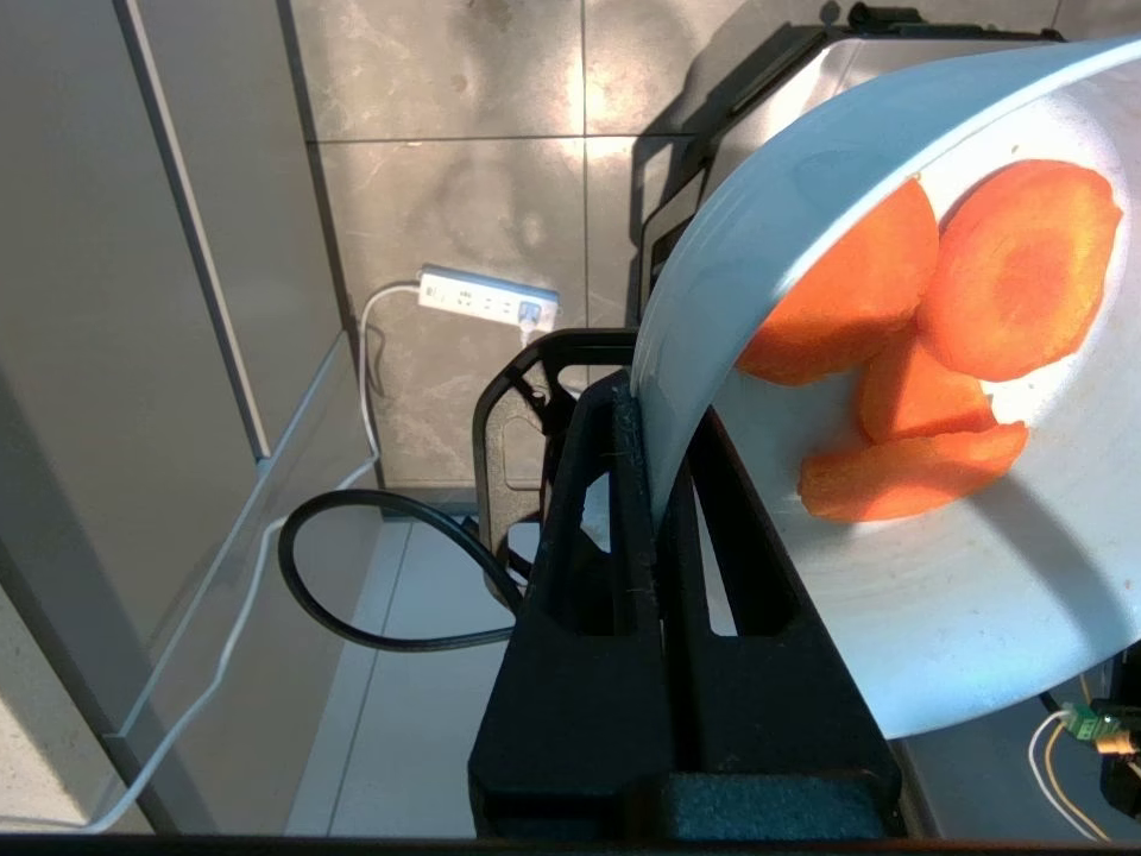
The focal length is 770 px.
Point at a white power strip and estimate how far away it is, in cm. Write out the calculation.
Position in the image: (460, 293)
Opposite edges: (419, 284), (556, 315)
Size in pixels = √((556 − 419)² + (315 − 284)²) = 140 px
Actual size ≈ 20.9 cm
Distance from the camera = focal length × actual size ÷ size in pixels = 770 × 20.9 ÷ 140 = 114.9 cm
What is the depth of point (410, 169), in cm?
107.9
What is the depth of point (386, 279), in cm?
117.5
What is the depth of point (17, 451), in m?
0.464
